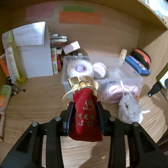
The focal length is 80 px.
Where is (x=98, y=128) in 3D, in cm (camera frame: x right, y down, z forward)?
(1.7, 5.3, 8.3)

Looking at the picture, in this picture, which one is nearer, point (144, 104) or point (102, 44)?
point (144, 104)

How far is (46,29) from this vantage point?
0.178m

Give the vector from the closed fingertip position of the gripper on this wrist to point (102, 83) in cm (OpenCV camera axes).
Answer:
(4.3, -3.5, 6.7)

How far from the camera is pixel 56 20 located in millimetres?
265

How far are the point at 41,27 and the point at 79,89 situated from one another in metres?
0.200

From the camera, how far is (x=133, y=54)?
1.363 ft

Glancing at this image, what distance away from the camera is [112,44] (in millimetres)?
412

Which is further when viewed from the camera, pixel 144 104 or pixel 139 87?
pixel 144 104

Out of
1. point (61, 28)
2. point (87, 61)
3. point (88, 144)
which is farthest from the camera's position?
point (61, 28)

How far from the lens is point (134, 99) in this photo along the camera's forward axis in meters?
0.169

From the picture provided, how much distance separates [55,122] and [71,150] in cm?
11.3

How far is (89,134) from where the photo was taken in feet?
0.248

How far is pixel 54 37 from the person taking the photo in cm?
26.7

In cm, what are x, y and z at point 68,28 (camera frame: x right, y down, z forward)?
(-7.7, -26.4, 30.7)

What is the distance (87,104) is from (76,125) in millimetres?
28

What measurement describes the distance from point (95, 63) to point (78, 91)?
0.655 ft

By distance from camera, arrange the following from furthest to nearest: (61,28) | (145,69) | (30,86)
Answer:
(145,69)
(61,28)
(30,86)

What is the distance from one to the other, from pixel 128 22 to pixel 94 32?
24.2 centimetres

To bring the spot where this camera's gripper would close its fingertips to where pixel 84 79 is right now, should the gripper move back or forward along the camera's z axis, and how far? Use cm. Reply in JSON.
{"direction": "back", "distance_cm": 1.9}

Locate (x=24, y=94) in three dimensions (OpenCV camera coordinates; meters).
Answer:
(-0.209, 0.037, 0.218)

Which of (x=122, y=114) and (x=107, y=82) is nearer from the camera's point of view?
(x=122, y=114)

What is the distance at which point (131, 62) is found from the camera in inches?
15.58

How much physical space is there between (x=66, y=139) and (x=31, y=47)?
0.983ft

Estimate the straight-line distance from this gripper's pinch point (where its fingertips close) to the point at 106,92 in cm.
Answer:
8.1

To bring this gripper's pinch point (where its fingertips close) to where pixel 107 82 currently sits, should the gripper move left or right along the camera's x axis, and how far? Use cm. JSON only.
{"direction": "right", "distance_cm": 5.8}

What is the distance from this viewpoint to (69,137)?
0.145m
